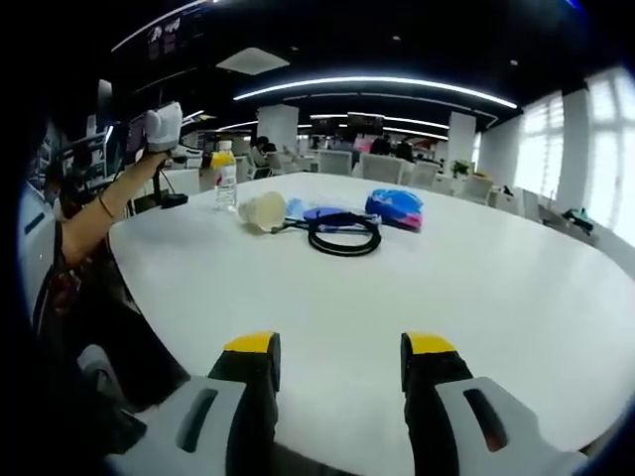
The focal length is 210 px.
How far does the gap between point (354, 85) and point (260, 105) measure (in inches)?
104.49

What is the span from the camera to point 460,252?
37.0cm

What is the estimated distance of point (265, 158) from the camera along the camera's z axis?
3.185 metres

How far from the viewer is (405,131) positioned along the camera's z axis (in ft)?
15.828

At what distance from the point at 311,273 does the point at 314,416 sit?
0.604 feet

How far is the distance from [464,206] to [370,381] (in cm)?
92.4

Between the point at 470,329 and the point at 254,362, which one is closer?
the point at 254,362

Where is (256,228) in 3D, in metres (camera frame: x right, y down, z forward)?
(-0.154, -0.029, 0.398)

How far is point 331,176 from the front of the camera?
121.6cm

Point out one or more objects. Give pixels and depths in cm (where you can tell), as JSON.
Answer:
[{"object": "pale paper cup", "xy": [262, 211], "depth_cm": 36.8}, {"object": "glossy black cable coil", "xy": [343, 234]}, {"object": "clear plastic bottle", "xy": [226, 179]}, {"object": "crinkly blue packet", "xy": [395, 208], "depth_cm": 45.2}]

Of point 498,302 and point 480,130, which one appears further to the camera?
point 480,130

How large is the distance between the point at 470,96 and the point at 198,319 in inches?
223.63

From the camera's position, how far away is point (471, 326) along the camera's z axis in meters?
0.189

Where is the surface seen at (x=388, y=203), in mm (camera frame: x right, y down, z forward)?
(125, -90, 461)

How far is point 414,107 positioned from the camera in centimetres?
441.6

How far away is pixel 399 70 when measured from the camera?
2.999 metres

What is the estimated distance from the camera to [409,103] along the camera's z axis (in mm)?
4393

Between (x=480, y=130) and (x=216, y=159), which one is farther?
(x=480, y=130)
